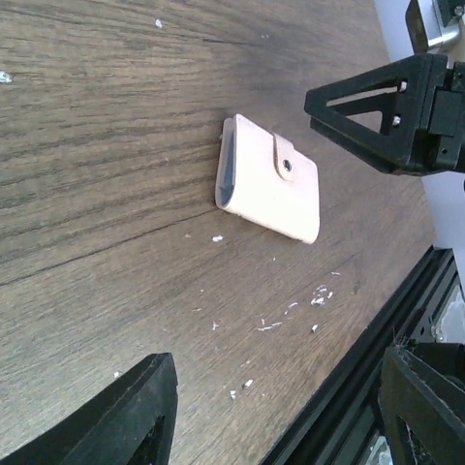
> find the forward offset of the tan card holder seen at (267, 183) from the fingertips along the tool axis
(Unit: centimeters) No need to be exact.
Approximately 20 centimeters.
